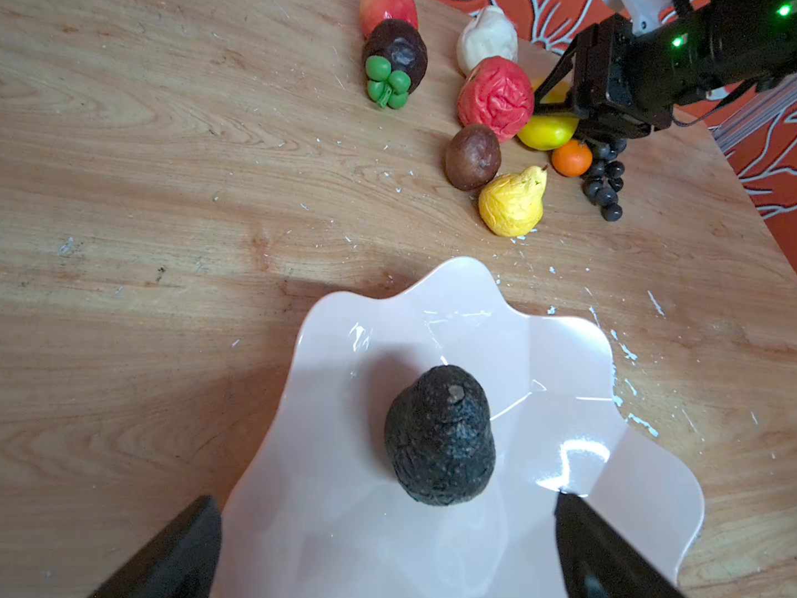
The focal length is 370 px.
Prompt: left shift needed to align gripper with the dark avocado near column 441, row 435? Yes or no?
Response: no

Prompt: Estimate the left/right move needed to align the gripper with the pale pink fruit bowl near column 652, row 499.
Response: right 0.160 metres

Prompt: How far forward along the gripper's pointing direction does the pale pink fruit bowl near column 652, row 499 sit relative to the gripper's fingertips?
Response: roughly 0.085 metres

Prompt: How much does the wrist need to advance for the fingertips to be even with the dark avocado near column 441, row 435?
Response: roughly 0.062 metres

